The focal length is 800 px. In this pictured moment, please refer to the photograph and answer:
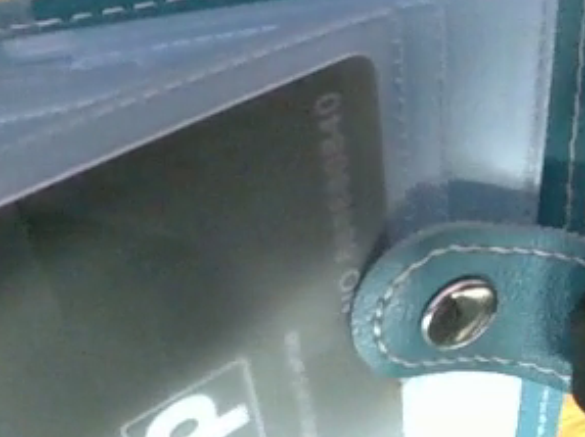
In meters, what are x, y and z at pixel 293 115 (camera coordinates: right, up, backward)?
(0.000, 0.009, -0.073)

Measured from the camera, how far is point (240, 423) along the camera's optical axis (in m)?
0.086

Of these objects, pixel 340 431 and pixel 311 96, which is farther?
pixel 340 431

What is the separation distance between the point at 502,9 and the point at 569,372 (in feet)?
0.150

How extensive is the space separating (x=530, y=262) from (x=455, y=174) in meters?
0.014

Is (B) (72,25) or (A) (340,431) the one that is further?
(A) (340,431)

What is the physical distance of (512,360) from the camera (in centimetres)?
9.7

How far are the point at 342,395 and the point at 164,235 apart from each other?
1.39 inches

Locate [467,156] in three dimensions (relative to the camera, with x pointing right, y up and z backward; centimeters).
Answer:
(1.8, 0.7, -8.5)

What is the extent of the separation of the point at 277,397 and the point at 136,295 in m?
0.024

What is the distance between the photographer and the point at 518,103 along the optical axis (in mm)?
84

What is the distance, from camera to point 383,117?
7.8 centimetres

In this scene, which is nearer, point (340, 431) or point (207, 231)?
point (207, 231)

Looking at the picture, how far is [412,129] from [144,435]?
1.60 inches

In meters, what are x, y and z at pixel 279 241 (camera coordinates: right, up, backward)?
(-0.001, -0.002, -0.078)

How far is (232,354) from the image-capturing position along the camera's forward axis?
0.081 meters

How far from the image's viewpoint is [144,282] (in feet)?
0.233

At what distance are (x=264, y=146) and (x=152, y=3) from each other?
18mm

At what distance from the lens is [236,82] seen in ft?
0.228

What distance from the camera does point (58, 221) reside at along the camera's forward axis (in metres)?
0.064

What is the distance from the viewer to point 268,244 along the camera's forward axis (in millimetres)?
77
